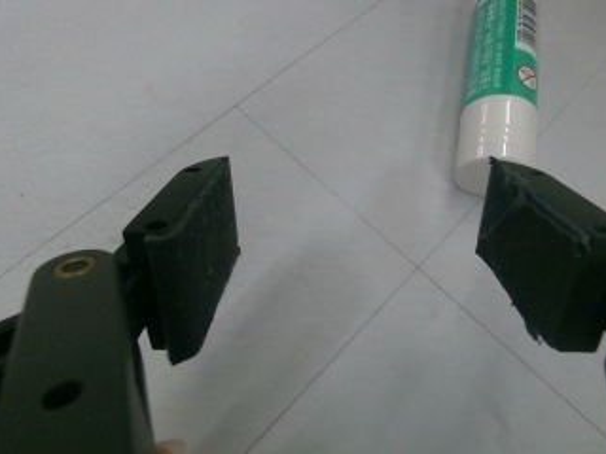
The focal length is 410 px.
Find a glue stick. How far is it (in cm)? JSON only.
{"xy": [500, 99], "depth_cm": 13.7}
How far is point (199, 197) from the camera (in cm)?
8.8
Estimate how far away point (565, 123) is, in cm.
16.4
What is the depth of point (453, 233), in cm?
14.4
